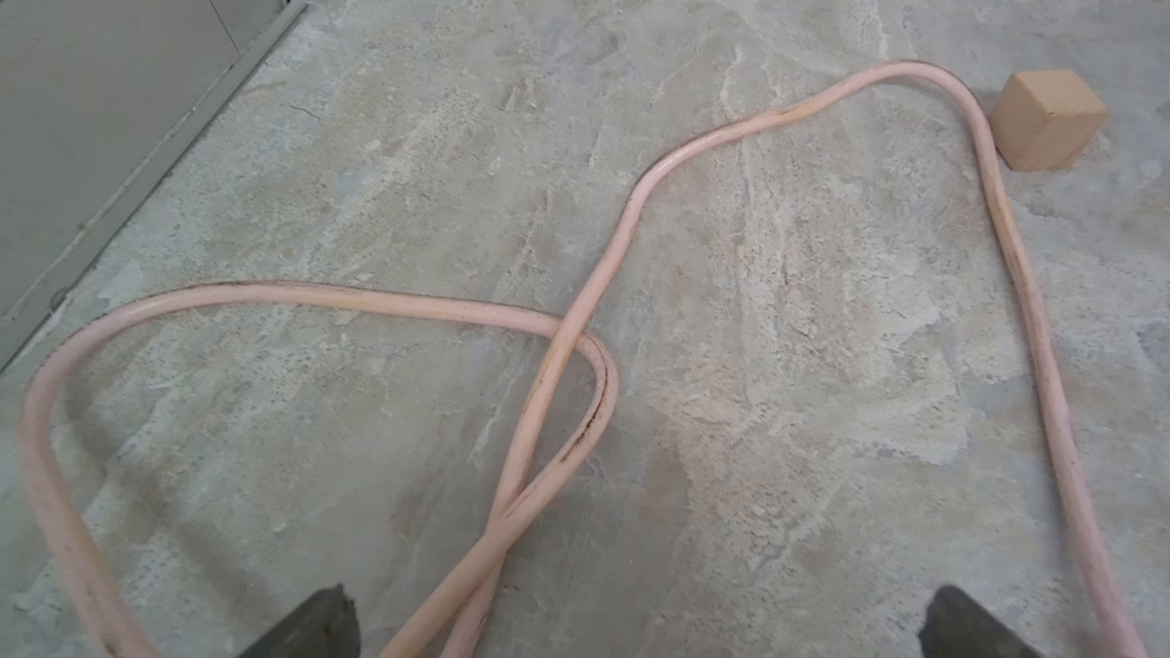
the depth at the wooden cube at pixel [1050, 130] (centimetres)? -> approximately 24.6 cm
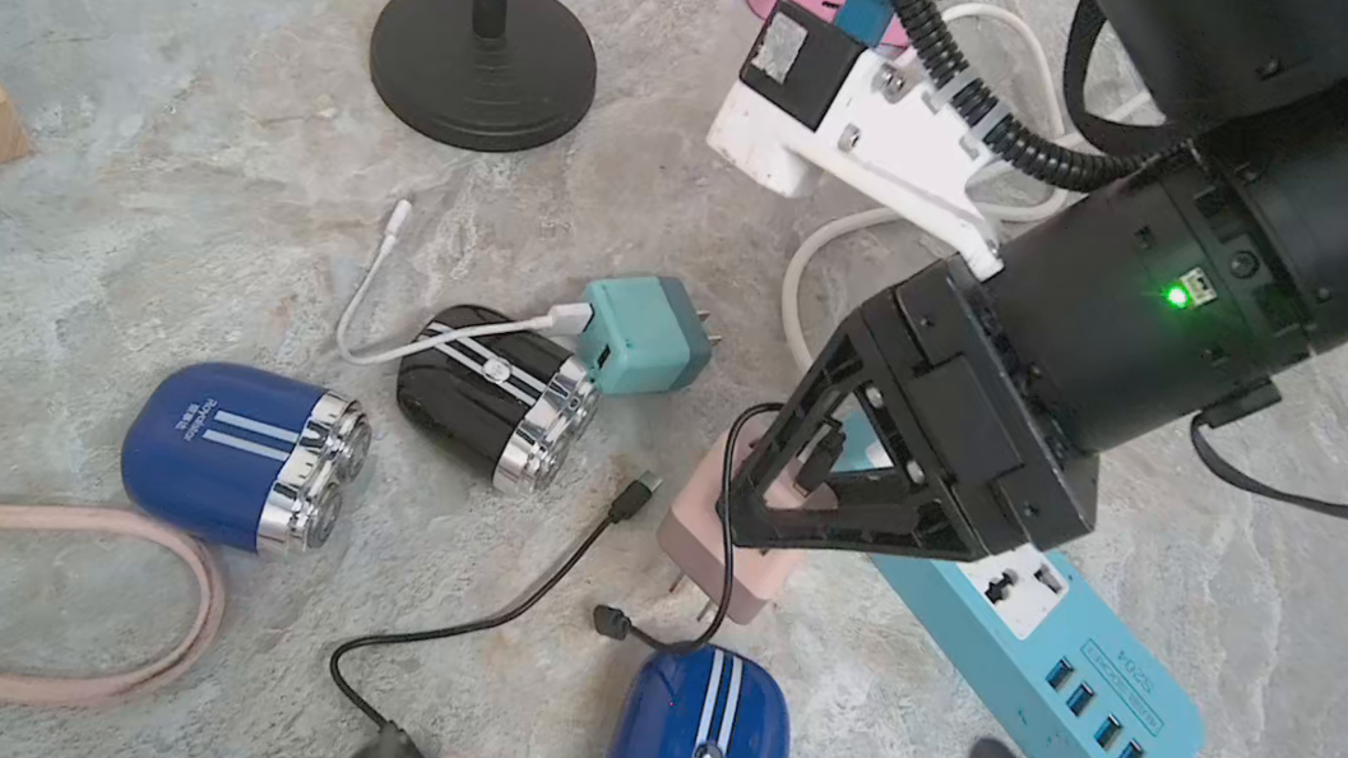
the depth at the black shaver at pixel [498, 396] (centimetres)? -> approximately 31.8 cm
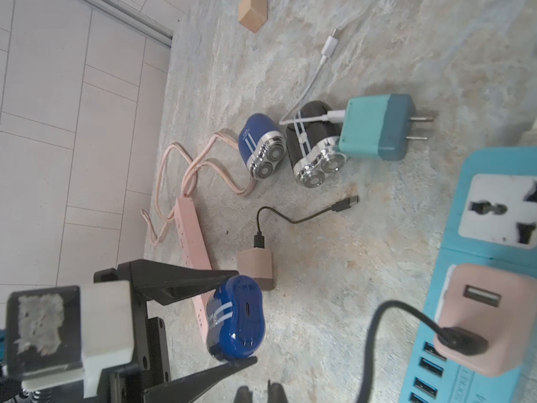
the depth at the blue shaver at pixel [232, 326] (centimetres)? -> approximately 20.7 cm
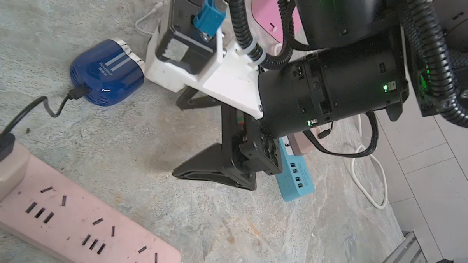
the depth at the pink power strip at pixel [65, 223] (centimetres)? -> approximately 20.0 cm
